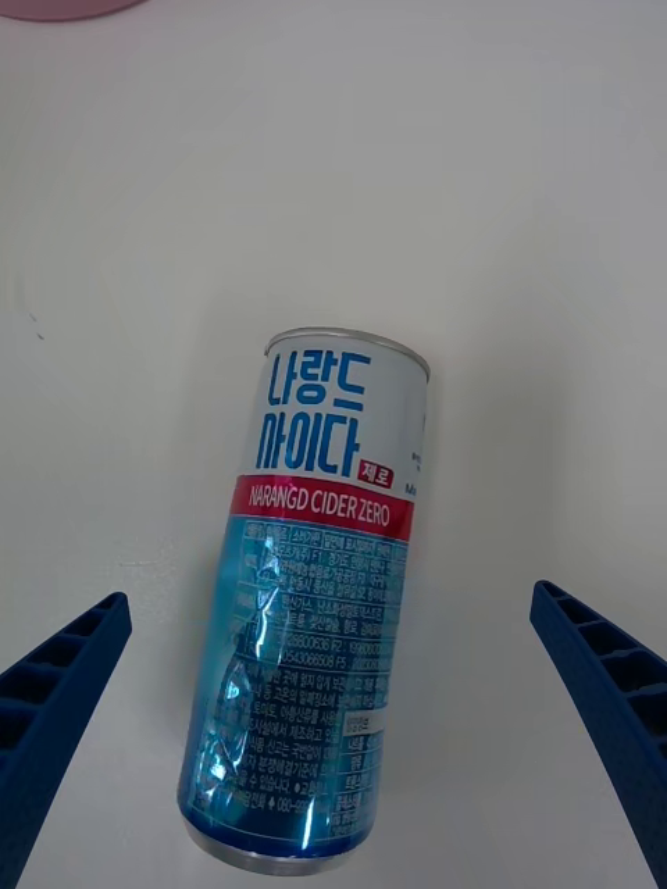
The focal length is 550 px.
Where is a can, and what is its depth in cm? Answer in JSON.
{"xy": [285, 736], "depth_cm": 12.8}
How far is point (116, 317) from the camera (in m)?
0.207
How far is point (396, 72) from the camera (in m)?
0.229
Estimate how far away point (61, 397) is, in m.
0.201
